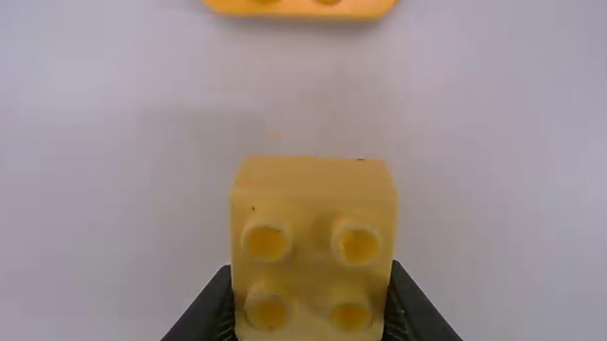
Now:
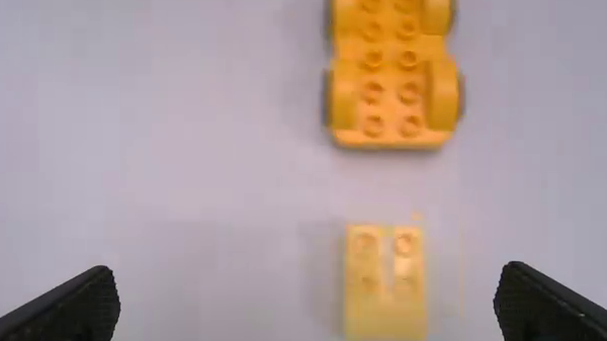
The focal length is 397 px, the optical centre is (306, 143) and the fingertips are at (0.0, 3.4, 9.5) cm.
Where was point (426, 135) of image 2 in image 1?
[355, 0]
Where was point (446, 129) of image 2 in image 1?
out of view
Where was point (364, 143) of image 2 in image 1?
[249, 13]
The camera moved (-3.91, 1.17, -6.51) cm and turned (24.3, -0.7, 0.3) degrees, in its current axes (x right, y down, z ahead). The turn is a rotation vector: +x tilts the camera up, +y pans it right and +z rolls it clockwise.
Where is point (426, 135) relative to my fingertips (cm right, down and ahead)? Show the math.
In image 1: (355, 0)
Lens distortion: small
With the camera's turn undone = (355, 0) rotated by (-24.3, 0.7, -0.3) degrees = (357, 174)
Shift in x = 357 - 426 = -69 px
Pixels from centre = 357 - 306 = 51 px
Depth = (focal length * move right - pixels from centre * move ahead) / shift = (397 * (-3.91) - 51 * (-6.51)) / (-69) = (-1552.27 - (-332.01)) / (-69) = -1220.26 / (-69) = 17.7 cm
Right of the camera = (x - centre x) * depth / focal length = (426 - 306) * 17.7 / 397 = 5.4 cm
Down from the camera = (y - centre y) * depth / focal length = (135 - 143) * 17.7 / 397 = -0.4 cm
From the fingertips = (right, down, depth) - fingertips = (5.4, -0.4, 17.7) - (0.0, 3.4, 9.5) = (5.4, -3.8, 8.2) cm
Would the fingertips close on that exact spot? no
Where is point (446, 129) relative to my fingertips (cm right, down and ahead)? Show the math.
In image 1: out of view, so can't triangulate
Depth: about 17.3 cm
Right of the camera = (x - centre x) * depth / focal length = (446 - 306) * 17.3 / 397 = 6.1 cm
Down from the camera = (y - centre y) * depth / focal length = (129 - 143) * 17.3 / 397 = -0.6 cm
From the fingertips = (right, down, depth) - fingertips = (6.1, -0.6, 17.3) - (0.0, 3.4, 9.5) = (6.1, -4.0, 7.8) cm
Would the fingertips close on that exact spot? no
